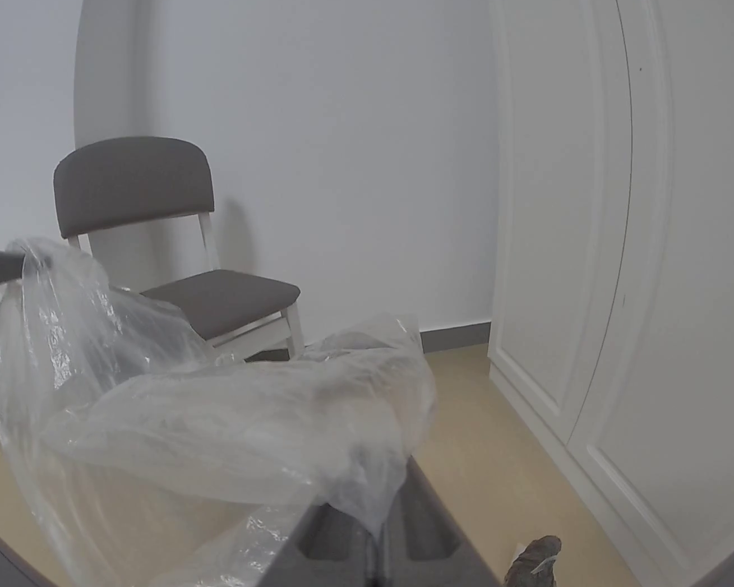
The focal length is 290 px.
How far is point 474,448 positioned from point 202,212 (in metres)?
0.930

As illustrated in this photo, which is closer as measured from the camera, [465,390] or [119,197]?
[119,197]

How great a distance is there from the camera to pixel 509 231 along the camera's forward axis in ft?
2.248

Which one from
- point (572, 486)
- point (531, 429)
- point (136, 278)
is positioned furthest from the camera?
point (136, 278)

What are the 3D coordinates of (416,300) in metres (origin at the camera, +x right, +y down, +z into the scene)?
(0.172, 0.024, 0.999)

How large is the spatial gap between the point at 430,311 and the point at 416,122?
2.065 feet

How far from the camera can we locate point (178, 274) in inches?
33.75

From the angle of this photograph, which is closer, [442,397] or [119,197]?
[119,197]

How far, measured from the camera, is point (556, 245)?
0.517 meters

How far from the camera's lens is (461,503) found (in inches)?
19.95

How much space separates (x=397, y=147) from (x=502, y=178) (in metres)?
0.327

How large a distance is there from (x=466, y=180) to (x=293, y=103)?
58.6 cm

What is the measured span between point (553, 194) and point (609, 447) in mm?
491

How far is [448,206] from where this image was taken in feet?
2.950

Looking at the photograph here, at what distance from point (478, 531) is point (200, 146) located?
1.201 m

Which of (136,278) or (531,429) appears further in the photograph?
(136,278)

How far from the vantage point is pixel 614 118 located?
0.316 metres

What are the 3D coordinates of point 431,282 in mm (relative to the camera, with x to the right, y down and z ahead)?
(223, -37, 984)

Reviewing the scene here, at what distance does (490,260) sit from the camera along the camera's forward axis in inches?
38.62

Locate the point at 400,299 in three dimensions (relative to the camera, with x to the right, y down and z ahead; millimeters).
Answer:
(114, 21, 992)

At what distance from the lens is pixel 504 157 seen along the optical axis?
65.0 cm

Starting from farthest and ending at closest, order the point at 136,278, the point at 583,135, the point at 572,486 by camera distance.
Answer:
the point at 136,278, the point at 572,486, the point at 583,135

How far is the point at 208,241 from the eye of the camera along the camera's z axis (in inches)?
28.42
